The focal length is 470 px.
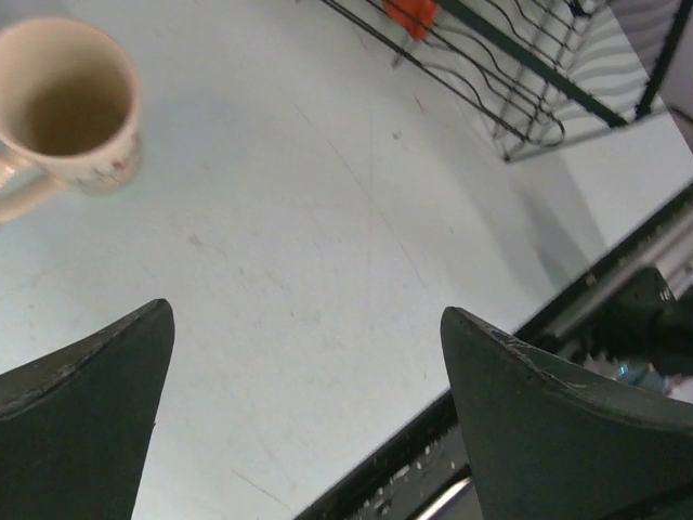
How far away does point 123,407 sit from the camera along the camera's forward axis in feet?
0.354

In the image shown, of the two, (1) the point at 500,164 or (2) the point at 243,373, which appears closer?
(2) the point at 243,373

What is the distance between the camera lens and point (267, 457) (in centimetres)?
42.4

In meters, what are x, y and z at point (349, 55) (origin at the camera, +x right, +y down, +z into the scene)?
(0.002, -0.214, 0.488)

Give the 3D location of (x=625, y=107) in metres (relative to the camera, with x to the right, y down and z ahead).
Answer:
(0.347, -0.191, 0.608)

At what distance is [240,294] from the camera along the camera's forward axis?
1.407 ft

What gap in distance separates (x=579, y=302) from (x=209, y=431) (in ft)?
1.432

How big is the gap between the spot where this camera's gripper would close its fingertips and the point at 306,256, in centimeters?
30.7

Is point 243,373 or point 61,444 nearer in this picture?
point 61,444

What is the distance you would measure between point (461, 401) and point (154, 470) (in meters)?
0.356

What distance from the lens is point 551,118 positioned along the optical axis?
22.12 inches

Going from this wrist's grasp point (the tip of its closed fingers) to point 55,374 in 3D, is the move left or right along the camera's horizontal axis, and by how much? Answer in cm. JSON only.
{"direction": "left", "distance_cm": 4.2}

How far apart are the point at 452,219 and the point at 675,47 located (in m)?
0.240

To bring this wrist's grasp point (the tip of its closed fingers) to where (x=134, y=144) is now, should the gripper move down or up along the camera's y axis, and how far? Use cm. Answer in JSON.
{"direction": "up", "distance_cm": 10.1}

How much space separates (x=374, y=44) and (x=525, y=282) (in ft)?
1.013

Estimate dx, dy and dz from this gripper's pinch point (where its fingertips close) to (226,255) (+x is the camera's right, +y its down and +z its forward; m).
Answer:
(-0.099, -0.023, 0.279)

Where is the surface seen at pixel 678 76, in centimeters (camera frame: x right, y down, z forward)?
(43.0, -23.9, 63.9)

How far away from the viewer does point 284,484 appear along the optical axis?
427mm

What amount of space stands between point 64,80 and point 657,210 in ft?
2.207

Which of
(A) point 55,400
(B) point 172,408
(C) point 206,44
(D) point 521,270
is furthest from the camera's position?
(D) point 521,270

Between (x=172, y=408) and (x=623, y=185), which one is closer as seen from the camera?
(x=172, y=408)

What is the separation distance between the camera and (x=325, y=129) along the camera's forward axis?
0.472 m

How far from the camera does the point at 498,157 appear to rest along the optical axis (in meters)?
0.541

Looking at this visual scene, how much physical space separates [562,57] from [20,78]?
1.859 ft

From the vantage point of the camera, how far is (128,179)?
1.236ft

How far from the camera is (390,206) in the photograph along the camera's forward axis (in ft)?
1.606

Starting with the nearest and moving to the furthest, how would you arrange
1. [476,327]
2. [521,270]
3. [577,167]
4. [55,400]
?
[55,400], [476,327], [521,270], [577,167]
